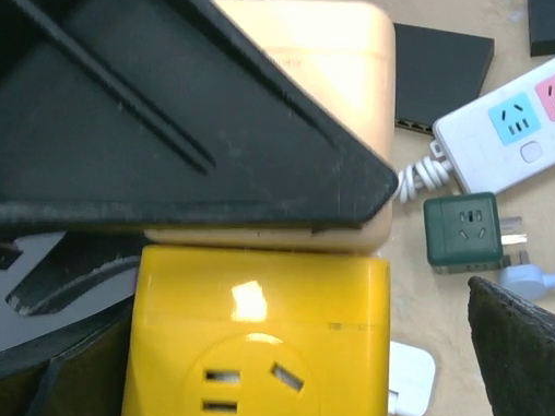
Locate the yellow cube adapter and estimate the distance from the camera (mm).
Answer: 254,356, 101 mm
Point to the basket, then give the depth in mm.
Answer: Not in this picture
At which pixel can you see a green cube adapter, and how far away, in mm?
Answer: 462,229, 357 mm
